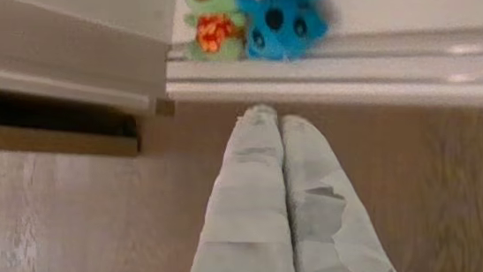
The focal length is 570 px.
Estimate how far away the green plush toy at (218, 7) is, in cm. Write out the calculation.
Physical span ~ 8.7 cm
Endpoints: (189, 7), (237, 7)
Span in the image = 237 - 189 = 48 px
Distance = focal length * physical span / span in the image = 570 * 8.7 / 48 = 103.3 cm
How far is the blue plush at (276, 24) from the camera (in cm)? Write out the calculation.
Physical span ~ 11.6 cm
Endpoints: (247, 29), (321, 17)
Span in the image = sqrt((321 - 247)**2 + (29 - 17)**2) = 75 px
Distance = focal length * physical span / span in the image = 570 * 11.6 / 75 = 88.2 cm
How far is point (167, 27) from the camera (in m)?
1.108
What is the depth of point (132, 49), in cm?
105.7
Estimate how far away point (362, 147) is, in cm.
97.2
